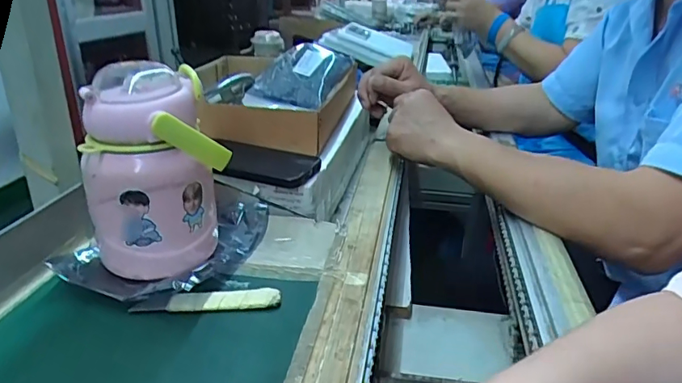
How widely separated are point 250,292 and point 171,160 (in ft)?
0.402

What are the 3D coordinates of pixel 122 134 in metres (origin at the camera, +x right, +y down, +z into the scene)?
(-0.167, -0.043, 0.380)

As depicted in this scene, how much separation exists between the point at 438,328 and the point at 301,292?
20.7 centimetres

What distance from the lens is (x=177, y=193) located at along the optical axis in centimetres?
40.0

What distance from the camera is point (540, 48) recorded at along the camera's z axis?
3.207ft

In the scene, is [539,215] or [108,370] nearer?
[108,370]

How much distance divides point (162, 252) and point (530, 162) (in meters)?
0.384

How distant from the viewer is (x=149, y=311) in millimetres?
382

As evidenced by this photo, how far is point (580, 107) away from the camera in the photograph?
0.757 metres

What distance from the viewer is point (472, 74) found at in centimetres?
127.0

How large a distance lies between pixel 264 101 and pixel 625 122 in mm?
533

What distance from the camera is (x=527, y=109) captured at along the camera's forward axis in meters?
0.768

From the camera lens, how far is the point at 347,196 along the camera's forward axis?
29.28 inches

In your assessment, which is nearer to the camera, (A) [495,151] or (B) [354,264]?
(B) [354,264]

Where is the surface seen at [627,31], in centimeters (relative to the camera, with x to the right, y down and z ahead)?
(38.0, -21.3, 66.1)

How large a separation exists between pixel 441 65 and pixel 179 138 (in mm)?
1583

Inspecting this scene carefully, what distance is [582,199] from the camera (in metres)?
0.479

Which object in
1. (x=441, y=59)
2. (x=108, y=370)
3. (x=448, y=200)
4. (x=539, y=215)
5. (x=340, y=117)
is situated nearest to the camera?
(x=108, y=370)

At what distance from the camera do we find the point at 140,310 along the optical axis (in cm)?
38.2

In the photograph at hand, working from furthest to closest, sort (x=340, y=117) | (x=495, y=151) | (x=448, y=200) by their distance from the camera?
1. (x=448, y=200)
2. (x=340, y=117)
3. (x=495, y=151)

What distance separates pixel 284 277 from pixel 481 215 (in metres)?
0.678

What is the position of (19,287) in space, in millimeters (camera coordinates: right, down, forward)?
(-258, 77, 400)

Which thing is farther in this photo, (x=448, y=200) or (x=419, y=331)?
(x=448, y=200)
